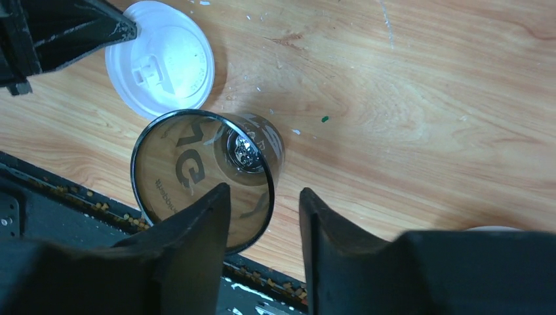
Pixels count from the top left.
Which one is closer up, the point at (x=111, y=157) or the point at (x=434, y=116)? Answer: The point at (x=434, y=116).
